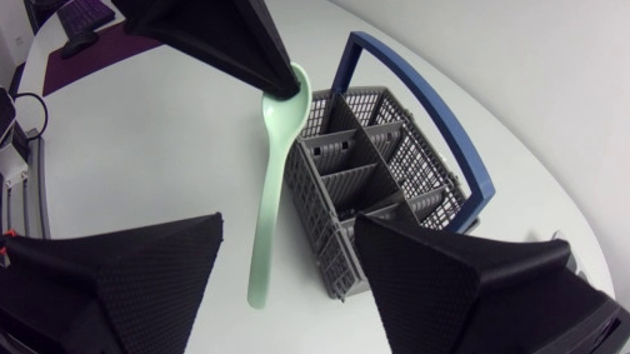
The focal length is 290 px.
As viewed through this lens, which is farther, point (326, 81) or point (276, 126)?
point (326, 81)

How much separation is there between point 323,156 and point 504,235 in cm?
34.4

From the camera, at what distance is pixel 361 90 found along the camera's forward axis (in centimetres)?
35.2

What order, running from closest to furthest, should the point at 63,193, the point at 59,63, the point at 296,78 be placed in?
1. the point at 296,78
2. the point at 63,193
3. the point at 59,63

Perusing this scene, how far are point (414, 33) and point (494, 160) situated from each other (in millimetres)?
407

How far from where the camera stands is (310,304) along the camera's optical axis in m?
0.306

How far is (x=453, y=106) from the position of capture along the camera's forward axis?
22.42 inches

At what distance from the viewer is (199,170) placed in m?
0.382

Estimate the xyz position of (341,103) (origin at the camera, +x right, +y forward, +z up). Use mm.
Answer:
(33, 337, 89)

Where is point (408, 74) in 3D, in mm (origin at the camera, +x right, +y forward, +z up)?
(77, 212, 81)

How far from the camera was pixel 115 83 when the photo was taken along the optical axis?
1.501 feet

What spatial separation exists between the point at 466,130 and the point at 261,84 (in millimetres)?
537

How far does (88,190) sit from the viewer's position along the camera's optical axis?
0.324m

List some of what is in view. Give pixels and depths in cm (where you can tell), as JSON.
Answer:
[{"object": "basket", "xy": [373, 180], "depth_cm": 31.1}, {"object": "spoon", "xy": [268, 207]}]

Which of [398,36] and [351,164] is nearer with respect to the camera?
[351,164]

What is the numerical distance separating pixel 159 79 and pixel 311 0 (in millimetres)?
586

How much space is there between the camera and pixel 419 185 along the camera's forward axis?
0.347 meters

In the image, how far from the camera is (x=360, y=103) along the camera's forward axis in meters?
0.371
